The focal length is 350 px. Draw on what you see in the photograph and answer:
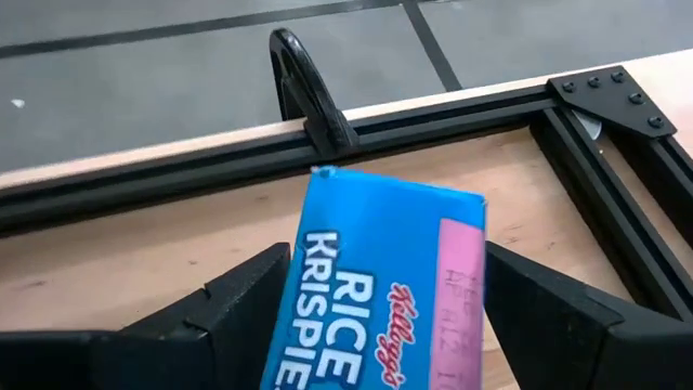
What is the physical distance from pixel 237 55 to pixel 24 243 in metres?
1.435

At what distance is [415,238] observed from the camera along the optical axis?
0.070 meters

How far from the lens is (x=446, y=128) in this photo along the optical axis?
0.226 metres

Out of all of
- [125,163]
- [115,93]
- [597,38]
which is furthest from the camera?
[597,38]

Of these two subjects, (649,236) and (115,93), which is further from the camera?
(115,93)

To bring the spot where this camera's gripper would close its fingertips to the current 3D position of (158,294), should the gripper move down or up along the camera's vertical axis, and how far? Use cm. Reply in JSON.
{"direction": "down", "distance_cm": 3.3}

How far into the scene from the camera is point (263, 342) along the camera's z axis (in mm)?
83

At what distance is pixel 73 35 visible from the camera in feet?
4.788

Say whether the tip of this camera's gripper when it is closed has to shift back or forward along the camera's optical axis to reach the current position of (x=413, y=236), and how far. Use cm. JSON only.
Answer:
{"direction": "back", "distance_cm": 3.9}

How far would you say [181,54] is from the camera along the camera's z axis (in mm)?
1440

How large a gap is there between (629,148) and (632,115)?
0.89 inches

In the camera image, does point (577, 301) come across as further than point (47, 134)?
No

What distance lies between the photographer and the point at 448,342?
0.063 meters

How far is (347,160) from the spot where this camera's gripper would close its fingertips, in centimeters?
12.2

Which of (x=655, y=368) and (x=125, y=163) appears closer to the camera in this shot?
(x=655, y=368)

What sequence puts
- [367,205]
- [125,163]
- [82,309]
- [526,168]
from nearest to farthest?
[367,205]
[82,309]
[125,163]
[526,168]

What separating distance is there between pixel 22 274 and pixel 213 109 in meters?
1.237

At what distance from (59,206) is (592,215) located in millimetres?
307

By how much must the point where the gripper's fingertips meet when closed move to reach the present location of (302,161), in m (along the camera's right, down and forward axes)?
(-0.041, -0.039, 0.102)

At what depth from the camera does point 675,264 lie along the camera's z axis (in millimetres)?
188

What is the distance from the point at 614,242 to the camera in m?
0.203

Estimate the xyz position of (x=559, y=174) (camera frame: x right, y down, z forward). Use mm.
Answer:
(135, -14, 229)

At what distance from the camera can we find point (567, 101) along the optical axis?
0.757 feet

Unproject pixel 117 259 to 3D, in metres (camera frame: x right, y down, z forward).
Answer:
(-0.129, 0.035, 0.191)

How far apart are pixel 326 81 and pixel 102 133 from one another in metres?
0.840

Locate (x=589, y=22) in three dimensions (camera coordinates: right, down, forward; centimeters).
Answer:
(114.8, -84.5, 169.4)

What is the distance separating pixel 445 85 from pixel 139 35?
1.309 m
